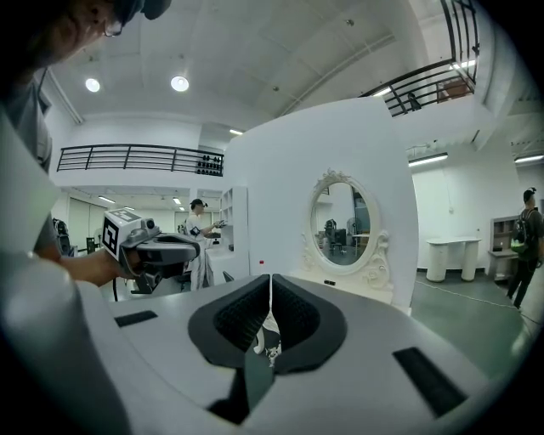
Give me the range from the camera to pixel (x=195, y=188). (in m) About 3.42 meters
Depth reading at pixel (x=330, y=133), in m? About 0.81 meters
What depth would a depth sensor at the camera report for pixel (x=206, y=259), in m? About 2.09 meters
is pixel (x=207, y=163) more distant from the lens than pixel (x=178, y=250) Yep
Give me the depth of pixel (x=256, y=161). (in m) About 1.84 meters
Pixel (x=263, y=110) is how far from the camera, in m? About 4.62 meters
